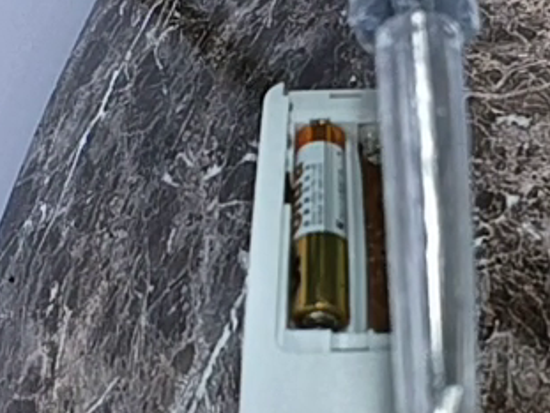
Query: How do the point at (x=483, y=85) and the point at (x=382, y=412) compare, which is closer to the camera?
Result: The point at (x=382, y=412).
Query: Is the point at (x=542, y=396) nearer the camera than the point at (x=45, y=277) is?
Result: Yes.
Query: Determine the distance from the point at (x=232, y=75) to the point at (x=483, y=85). Answer in mm. No need to be exact.
Result: Approx. 191 millimeters.
Query: What depth does the camera see the point at (x=57, y=357) at in mm? No need to be exact.
Result: Approx. 381 millimeters.
Query: How far back from the lens is the point at (x=188, y=343) in mm? No need to be exact.
Result: Approx. 302 millimeters.
Query: Give an estimate of the distance between the point at (x=188, y=343) and the point at (x=45, y=277). Answer in mm. No need to be exact.
Result: Approx. 195 millimeters.
